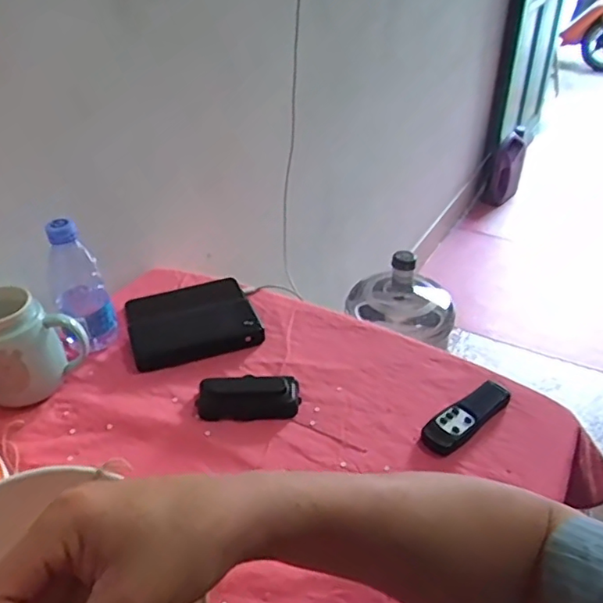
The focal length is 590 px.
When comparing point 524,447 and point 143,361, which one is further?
point 143,361

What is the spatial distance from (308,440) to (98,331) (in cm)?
29.7

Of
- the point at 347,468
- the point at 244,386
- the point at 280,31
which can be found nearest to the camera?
the point at 347,468

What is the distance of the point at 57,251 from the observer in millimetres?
657

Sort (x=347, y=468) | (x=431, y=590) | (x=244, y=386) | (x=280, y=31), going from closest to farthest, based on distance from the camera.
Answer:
(x=431, y=590) < (x=347, y=468) < (x=244, y=386) < (x=280, y=31)

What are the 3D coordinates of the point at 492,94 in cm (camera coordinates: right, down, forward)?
(63.2, -68.6, 194.6)

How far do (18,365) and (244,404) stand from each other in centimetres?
23.7

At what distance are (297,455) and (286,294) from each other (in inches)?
11.41

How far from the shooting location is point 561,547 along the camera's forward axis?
389 mm

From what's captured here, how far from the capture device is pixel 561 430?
2.080 ft

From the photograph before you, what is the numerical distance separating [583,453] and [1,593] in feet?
1.98

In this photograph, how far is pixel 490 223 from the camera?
2.78 m

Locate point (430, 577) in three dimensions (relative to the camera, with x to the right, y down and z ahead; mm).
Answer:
(84, 179, 382)

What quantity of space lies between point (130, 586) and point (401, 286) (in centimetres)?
127.0

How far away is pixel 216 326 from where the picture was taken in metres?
0.74

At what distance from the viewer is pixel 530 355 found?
1974mm

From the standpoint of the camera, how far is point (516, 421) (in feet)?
2.05

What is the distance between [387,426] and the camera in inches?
24.05

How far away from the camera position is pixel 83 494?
0.943 ft

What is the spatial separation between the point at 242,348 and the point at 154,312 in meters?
0.13

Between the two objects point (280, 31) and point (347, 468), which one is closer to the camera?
point (347, 468)

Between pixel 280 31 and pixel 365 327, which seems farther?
pixel 280 31

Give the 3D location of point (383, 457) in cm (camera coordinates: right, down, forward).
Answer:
(8.1, 15.4, 58.1)
